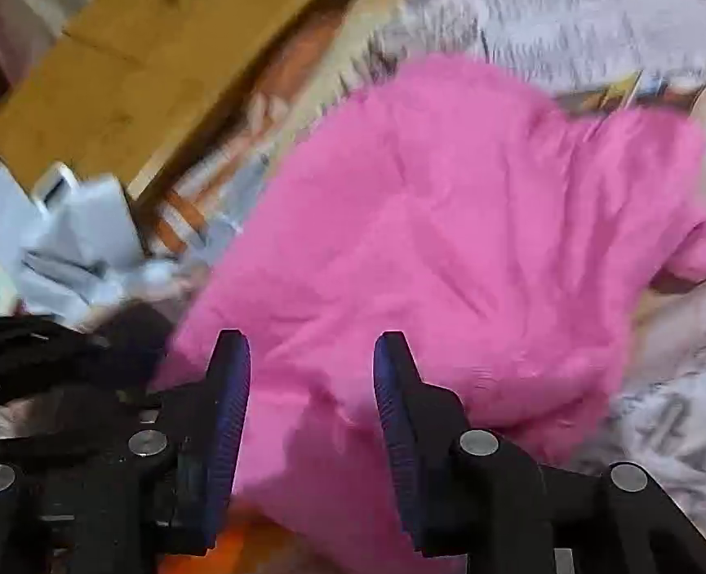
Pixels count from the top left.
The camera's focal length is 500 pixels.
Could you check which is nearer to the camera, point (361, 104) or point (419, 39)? point (361, 104)
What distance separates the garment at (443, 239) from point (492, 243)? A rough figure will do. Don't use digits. two centimetres
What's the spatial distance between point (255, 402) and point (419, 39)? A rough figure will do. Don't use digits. twenty-one centimetres
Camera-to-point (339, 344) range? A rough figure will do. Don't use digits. eighteen centimetres
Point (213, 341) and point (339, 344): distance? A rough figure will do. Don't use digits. five centimetres
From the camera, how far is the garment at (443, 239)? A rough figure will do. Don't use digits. nineteen centimetres
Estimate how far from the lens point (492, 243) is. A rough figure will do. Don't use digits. eighteen centimetres
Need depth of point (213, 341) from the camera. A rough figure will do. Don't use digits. nineteen centimetres
